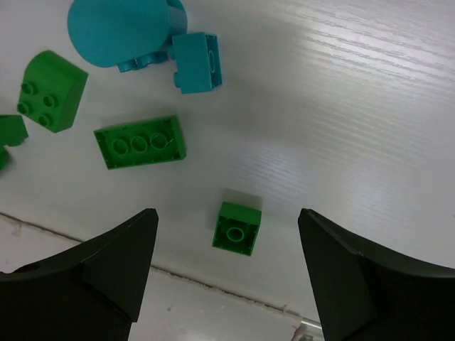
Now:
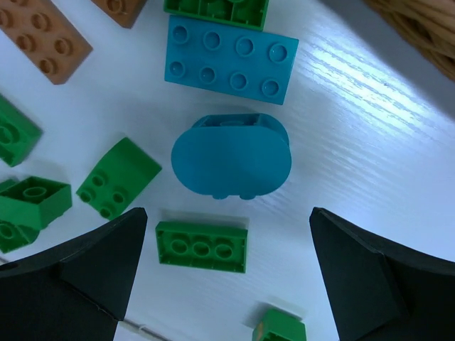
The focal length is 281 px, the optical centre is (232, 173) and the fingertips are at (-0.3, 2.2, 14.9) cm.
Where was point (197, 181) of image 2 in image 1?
[98, 49]
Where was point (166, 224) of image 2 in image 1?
[105, 128]
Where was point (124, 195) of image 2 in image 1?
[52, 97]
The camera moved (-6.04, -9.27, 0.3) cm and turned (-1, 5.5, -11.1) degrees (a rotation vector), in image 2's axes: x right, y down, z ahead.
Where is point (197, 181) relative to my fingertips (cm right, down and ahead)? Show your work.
In image 1: (98, 49)
Lens distortion: small
With the camera's turn undone = (98, 49) rotated by (1, -5.5, 11.1) degrees = (91, 9)
Shift in y = 9 - 181 = -172 px
Pixels from centre = 9 - 173 = -164 px
Depth = (focal length · move down - pixels from centre · move ahead) / shift = (281 · (-9.27) - (-164) · 0.3) / (-172) = (-2604.87 - (-49.2)) / (-172) = -2555.67 / (-172) = 14.9 cm
Right of the camera = (x - centre x) · depth / focal length = (197 - 232) · 14.9 / 281 = -1.9 cm
Down from the camera = (y - centre y) · depth / focal length = (181 - 173) · 14.9 / 281 = 0.4 cm
From the fingertips = (right, down, depth) - fingertips = (-1.9, 0.4, 14.9) - (-0.3, 2.2, 14.9) = (-1.6, -1.8, 0.0) cm
Between the fingers? maybe
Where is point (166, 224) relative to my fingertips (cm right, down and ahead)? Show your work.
In image 1: (105, 128)
Lens distortion: small
With the camera's turn undone = (105, 128) rotated by (1, -5.5, 11.1) degrees = (83, 93)
Shift in y = 93 - 224 = -131 px
Pixels from centre = 93 - 173 = -80 px
Depth = (focal length · move down - pixels from centre · move ahead) / shift = (281 · (-9.27) - (-80) · 0.3) / (-131) = (-2604.87 - (-24)) / (-131) = -2580.87 / (-131) = 19.7 cm
Right of the camera = (x - centre x) · depth / focal length = (166 - 232) · 19.7 / 281 = -4.6 cm
Down from the camera = (y - centre y) · depth / focal length = (224 - 173) · 19.7 / 281 = 3.6 cm
From the fingertips = (right, down, depth) - fingertips = (-4.6, 3.6, 19.7) - (-0.3, 2.2, 14.9) = (-4.3, 1.4, 4.8) cm
Between the fingers? no
